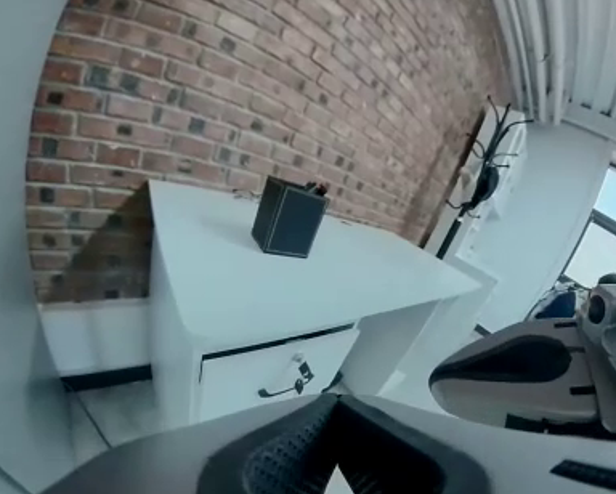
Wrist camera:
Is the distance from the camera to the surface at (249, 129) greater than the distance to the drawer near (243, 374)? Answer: Yes
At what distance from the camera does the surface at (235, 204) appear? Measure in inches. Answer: ~25.0 in
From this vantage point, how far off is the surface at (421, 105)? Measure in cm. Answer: ~107.2 cm
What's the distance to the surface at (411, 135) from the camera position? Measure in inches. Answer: ~44.8 in
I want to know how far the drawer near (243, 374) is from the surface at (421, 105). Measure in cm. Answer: ~135.0 cm
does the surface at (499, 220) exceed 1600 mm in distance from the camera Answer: Yes
